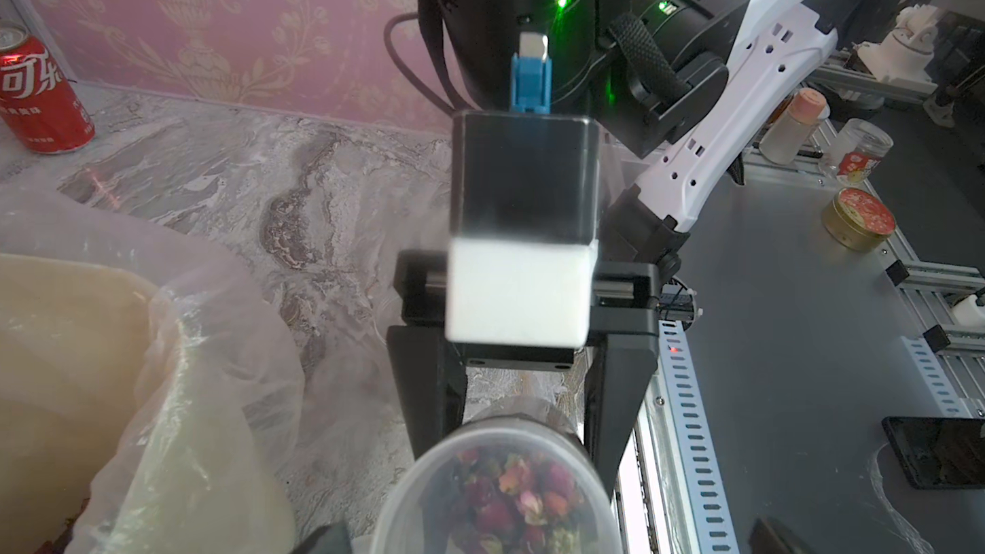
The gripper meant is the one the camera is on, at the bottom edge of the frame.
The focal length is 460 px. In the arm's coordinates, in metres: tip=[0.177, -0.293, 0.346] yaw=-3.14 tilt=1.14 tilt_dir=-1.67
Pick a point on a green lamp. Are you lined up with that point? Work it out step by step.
Green lamp: at (562, 1)
Spot straight below the gripper: (544, 549)
Gap right in the image ≈ -0.004 m
Gap up in the image ≈ 0.142 m
Image right, in the arm's axes = (cos(yaw), sin(yaw)) = (cos(-3.14), sin(-3.14)) = (-1.000, -0.002)
Image up, in the arm's axes = (-sin(yaw), cos(yaw)) = (0.002, -1.000)
Move = gap right * image right + gap up * image up = -0.004 * (-1.000, -0.002) + 0.142 * (0.002, -1.000) = (0.004, -0.142) m
Goal = tip + move = (0.177, -0.293) + (0.004, -0.142) = (0.181, -0.435) m
Length of the move = sqrt(0.004^2 + (-0.142)^2) = 0.142 m
Lined up (within 0.02 m)? 0.142 >= 0.02, so no
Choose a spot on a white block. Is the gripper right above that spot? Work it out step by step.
White block: at (519, 293)
Spot straight below the gripper: (544, 549)
Gap right in the image ≈ -0.012 m
Gap up in the image ≈ 0.037 m
Image right, in the arm's axes = (cos(yaw), sin(yaw)) = (cos(-3.14), sin(-3.14)) = (-1.000, -0.002)
Image up, in the arm's axes = (-sin(yaw), cos(yaw)) = (0.002, -1.000)
Move = gap right * image right + gap up * image up = -0.012 * (-1.000, -0.002) + 0.037 * (0.002, -1.000) = (0.012, -0.037) m
Goal = tip + move = (0.177, -0.293) + (0.012, -0.037) = (0.189, -0.330) m
Length of the move = sqrt(0.012^2 + (-0.037)^2) = 0.039 m
Lined up (within 0.02 m)? 0.039 >= 0.02, so no
